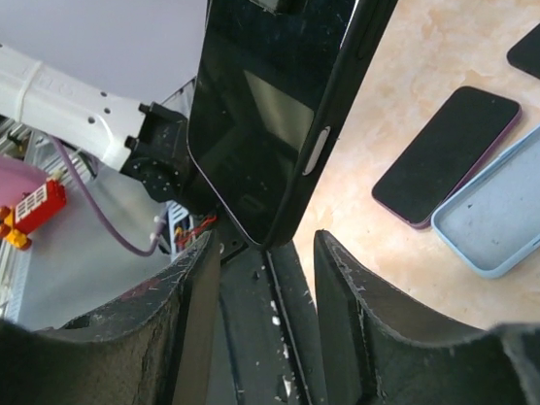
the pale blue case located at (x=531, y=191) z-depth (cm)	33.5
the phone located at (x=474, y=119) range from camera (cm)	39.2
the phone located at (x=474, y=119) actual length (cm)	14.6
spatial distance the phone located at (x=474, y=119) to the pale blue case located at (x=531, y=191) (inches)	3.5
